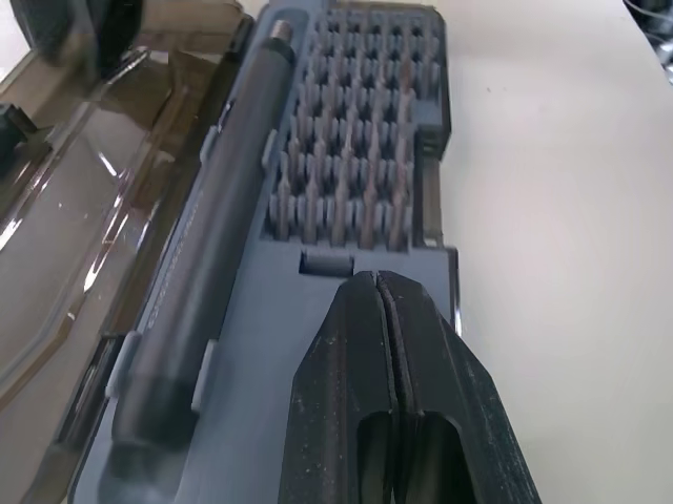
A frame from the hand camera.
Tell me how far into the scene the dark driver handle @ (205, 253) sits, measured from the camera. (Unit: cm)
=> About 9.9 cm
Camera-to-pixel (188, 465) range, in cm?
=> About 8.0 cm
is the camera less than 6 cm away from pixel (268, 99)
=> No
